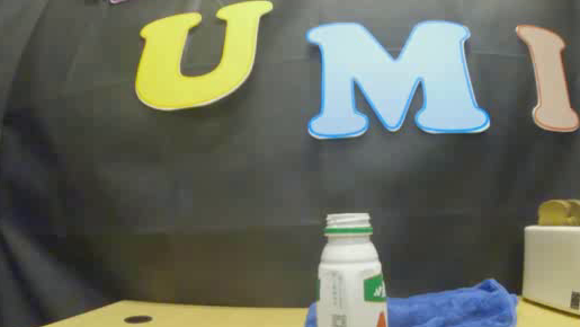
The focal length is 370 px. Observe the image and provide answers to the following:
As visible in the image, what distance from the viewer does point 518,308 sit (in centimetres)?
51.3

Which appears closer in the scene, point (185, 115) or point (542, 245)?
point (542, 245)

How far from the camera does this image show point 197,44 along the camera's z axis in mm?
802

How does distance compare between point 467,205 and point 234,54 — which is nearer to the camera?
point 467,205

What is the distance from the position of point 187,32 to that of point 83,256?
2.207 feet

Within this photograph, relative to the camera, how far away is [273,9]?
2.602 feet

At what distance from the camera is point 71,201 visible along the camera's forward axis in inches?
30.15

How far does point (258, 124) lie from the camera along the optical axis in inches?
28.67

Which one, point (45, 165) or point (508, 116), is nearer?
point (508, 116)

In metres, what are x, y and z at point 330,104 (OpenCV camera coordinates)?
(0.079, -0.137, 0.707)

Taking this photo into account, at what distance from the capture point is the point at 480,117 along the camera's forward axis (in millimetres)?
661

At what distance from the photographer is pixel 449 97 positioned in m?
0.678

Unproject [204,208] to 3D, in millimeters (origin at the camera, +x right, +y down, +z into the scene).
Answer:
(-180, 100, 723)

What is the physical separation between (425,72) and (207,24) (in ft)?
1.736

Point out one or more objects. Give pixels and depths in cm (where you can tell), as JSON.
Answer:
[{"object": "blue towel", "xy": [421, 316], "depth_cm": 47.2}, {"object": "uncapped white water bottle", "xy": [353, 324]}]

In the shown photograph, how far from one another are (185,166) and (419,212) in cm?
49.4

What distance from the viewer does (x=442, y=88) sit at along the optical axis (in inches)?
26.95

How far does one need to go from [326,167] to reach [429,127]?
22.6 cm
